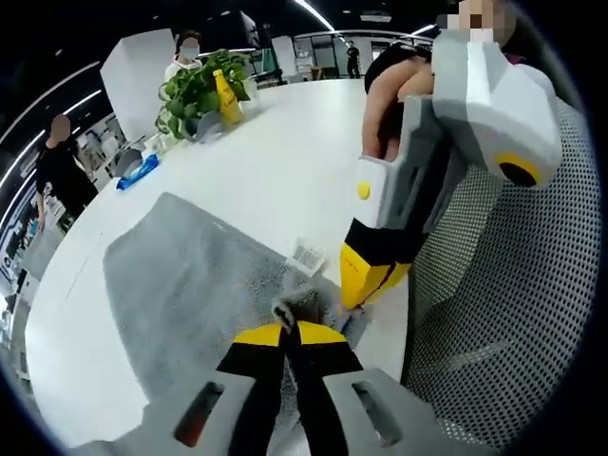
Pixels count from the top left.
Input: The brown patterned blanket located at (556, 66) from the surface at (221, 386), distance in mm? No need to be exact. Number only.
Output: Not in this picture.
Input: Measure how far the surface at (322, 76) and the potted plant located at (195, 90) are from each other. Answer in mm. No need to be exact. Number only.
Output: 6333
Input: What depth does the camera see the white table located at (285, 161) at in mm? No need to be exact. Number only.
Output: 319
